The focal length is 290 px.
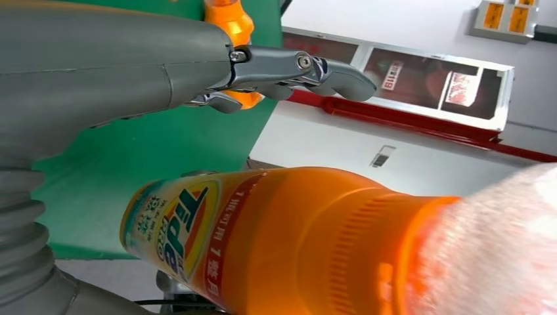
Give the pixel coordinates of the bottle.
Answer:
(297,243)

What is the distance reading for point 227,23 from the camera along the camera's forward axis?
41.1cm
